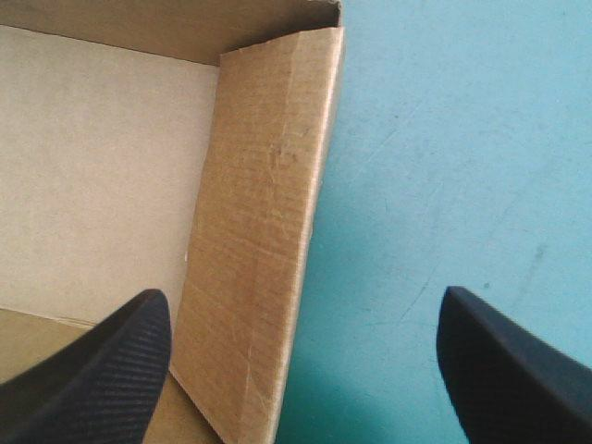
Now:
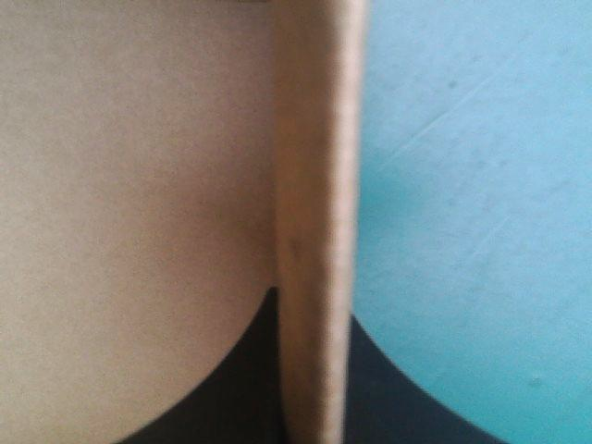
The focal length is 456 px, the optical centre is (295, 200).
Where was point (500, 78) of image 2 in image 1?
[421, 109]
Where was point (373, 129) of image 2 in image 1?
[360, 142]
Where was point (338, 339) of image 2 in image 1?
on the gripper
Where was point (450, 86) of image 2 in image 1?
[396, 116]
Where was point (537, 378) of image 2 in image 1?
[486, 283]
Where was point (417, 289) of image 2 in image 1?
[400, 231]
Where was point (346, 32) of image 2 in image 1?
[339, 96]
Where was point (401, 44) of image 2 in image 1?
[368, 98]
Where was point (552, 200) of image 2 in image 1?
[465, 170]
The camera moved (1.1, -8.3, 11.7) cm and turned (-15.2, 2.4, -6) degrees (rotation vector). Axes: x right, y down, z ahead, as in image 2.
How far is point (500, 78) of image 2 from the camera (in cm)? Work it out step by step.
Same point in image 1: (421, 109)
Lens distortion: small
Corrected for the turn = (421, 109) rotated by (15.2, -2.4, 6) degrees = (427, -11)
Shift in y = -11 − 78 = -89 px
Pixels from centre = -11 − 200 = -211 px
Depth = (focal length × move down − pixels from centre × move ahead) / shift = (456 × (-8.3) − (-211) × 11.7) / (-89) = (-3784.8 − (-2468.7)) / (-89) = -1316.1 / (-89) = 14.8 cm
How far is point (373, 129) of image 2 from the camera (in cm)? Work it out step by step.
Same point in image 1: (360, 142)
Lens distortion: small
Corrected for the turn = (360, 142) rotated by (15.2, -2.4, 6) degrees = (357, 19)
Shift in y = 19 − 129 = -110 px
Pixels from centre = 19 − 200 = -181 px
Depth = (focal length × move down − pixels from centre × move ahead) / shift = (456 × (-8.3) − (-181) × 11.7) / (-110) = (-3784.8 − (-2117.7)) / (-110) = -1667.1 / (-110) = 15.2 cm
